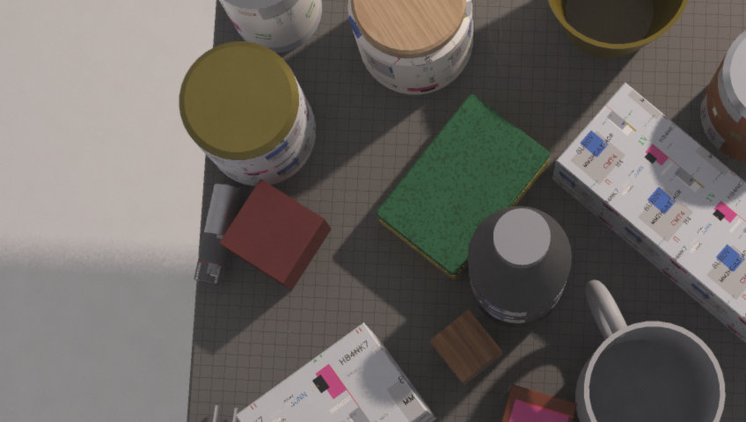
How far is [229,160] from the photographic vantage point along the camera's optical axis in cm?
107.4

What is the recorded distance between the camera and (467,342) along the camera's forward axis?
110.3cm

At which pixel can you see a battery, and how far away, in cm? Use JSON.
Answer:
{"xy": [215, 232], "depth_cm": 115.3}

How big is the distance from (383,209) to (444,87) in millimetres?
100

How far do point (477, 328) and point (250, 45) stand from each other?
226 millimetres

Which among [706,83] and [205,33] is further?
[205,33]

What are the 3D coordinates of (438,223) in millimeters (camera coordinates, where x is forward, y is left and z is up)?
(1130, -42, -8)

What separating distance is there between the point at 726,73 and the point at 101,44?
119.4cm

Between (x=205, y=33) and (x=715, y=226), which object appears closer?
(x=715, y=226)

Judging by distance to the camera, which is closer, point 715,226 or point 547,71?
point 715,226

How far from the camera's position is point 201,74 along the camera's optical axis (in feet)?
3.526

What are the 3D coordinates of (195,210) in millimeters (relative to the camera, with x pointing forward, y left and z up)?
(2068, 208, 1)

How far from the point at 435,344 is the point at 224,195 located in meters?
0.173

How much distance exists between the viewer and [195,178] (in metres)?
2.073

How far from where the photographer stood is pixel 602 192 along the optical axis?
108.6 centimetres

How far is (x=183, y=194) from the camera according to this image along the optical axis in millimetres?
2071

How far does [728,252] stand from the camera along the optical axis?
1.076 metres

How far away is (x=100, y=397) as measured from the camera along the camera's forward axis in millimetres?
2043

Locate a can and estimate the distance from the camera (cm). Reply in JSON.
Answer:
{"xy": [247, 112], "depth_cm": 106.9}
